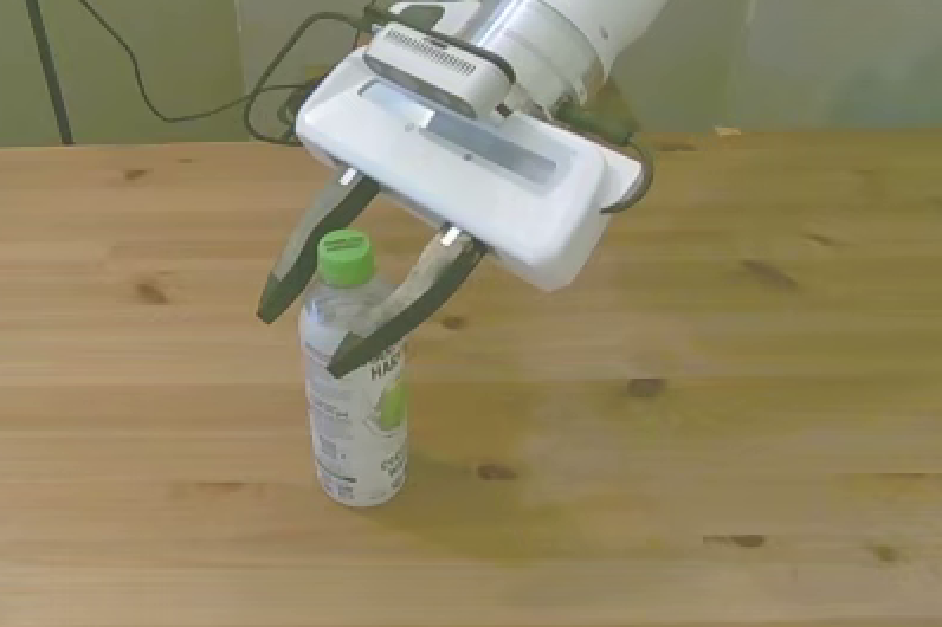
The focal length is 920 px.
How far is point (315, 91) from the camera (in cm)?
56.9
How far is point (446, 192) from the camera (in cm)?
49.2
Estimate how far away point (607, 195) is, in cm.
46.8
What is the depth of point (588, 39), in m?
0.50
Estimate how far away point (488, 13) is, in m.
0.51
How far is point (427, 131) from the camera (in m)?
0.52
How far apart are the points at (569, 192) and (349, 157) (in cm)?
13.5
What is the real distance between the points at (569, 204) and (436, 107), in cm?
10.8
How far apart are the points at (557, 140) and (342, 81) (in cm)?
14.7
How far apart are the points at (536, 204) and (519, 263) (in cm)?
3.1
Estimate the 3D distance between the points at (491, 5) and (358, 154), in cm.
11.2
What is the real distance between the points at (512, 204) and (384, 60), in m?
0.14
